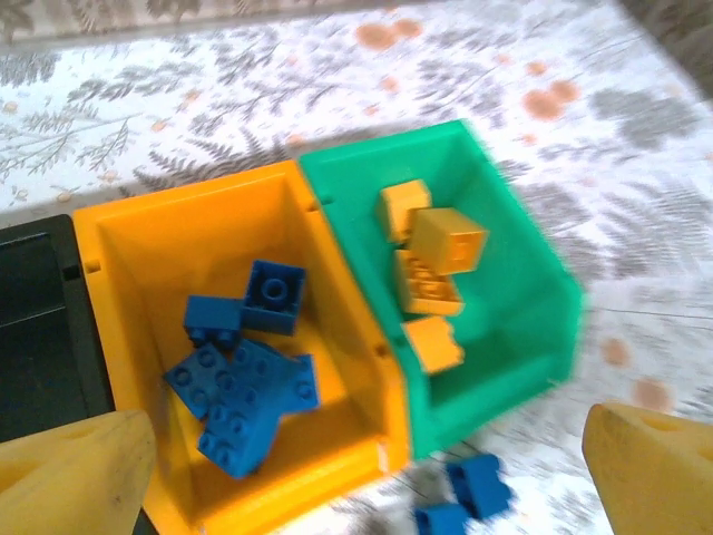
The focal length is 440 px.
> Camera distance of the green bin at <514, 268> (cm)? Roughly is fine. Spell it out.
twenty-eight centimetres
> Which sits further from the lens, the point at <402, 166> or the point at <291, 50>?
the point at <291, 50>
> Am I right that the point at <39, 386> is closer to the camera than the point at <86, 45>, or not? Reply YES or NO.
YES
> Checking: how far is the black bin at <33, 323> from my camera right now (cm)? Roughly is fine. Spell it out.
twenty-six centimetres
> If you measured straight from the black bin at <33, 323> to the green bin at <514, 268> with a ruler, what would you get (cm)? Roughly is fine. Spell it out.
thirty centimetres
